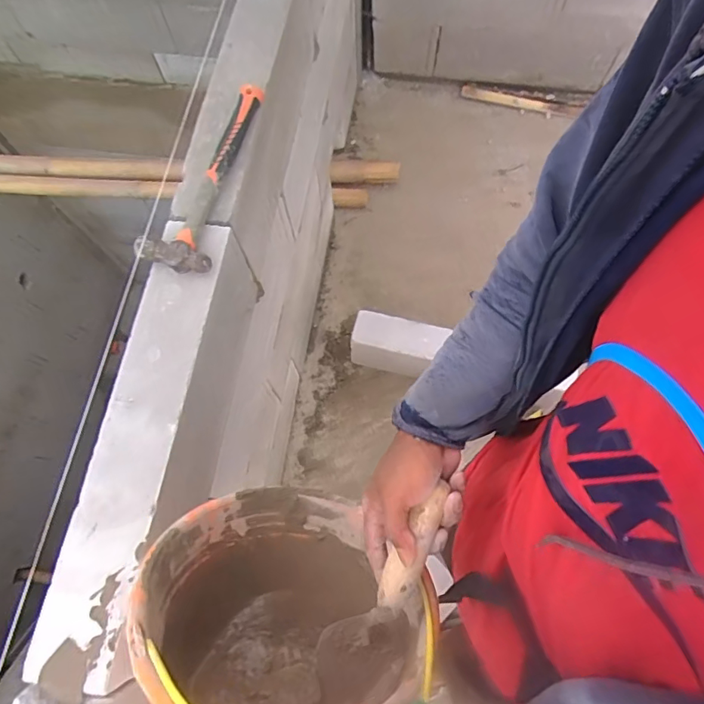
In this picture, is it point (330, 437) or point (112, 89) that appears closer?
point (330, 437)

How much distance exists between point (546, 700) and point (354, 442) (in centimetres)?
110.5

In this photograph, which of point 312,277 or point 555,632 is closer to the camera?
point 555,632

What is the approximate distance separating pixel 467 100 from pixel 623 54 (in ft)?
1.830

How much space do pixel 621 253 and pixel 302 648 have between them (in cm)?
60.7

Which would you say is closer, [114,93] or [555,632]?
[555,632]

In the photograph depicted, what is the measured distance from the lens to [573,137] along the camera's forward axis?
39.0 centimetres

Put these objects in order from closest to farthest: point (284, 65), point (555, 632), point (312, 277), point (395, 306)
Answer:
point (555, 632), point (284, 65), point (312, 277), point (395, 306)

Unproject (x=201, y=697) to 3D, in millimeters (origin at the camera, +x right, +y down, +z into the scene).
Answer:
(-174, 401, 558)

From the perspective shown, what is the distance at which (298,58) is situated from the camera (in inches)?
38.57

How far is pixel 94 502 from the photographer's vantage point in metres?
0.596

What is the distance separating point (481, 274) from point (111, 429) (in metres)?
1.335

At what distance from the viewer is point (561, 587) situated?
0.329m

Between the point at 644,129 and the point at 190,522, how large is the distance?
540 mm

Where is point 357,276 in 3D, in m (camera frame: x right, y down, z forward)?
(0.018, -0.262, 1.667)

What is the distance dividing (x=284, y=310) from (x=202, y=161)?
461 millimetres

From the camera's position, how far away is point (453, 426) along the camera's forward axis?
46.2 cm

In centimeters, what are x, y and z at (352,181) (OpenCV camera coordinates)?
(0.1, -62.7, 176.1)

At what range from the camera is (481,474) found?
1.848 feet

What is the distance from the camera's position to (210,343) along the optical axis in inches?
27.80

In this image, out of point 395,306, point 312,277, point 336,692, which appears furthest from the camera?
point 395,306

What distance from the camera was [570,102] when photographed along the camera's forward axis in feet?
6.180

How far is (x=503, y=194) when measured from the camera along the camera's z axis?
1749 mm
